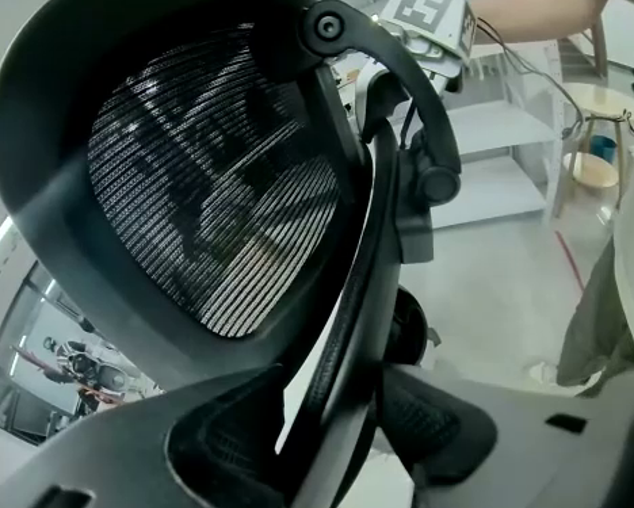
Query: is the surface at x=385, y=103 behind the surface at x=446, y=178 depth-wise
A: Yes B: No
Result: A: Yes
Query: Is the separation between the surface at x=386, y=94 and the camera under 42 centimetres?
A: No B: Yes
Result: B: Yes
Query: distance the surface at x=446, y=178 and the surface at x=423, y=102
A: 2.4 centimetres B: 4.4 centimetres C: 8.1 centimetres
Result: C: 8.1 centimetres
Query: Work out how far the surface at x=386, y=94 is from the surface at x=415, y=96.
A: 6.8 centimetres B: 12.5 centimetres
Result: A: 6.8 centimetres
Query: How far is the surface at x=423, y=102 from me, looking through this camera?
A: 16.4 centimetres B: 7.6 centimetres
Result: A: 16.4 centimetres
